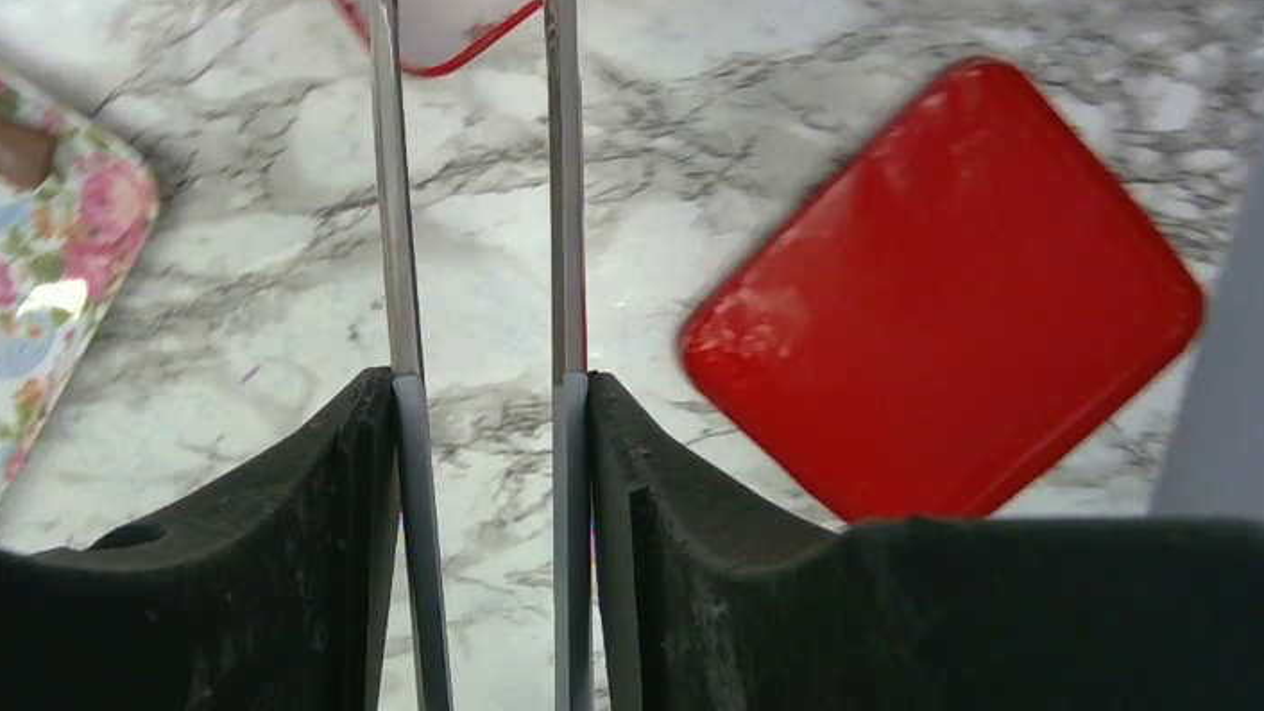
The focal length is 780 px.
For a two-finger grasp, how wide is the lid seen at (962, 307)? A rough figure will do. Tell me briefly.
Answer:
Roughly 7 inches.
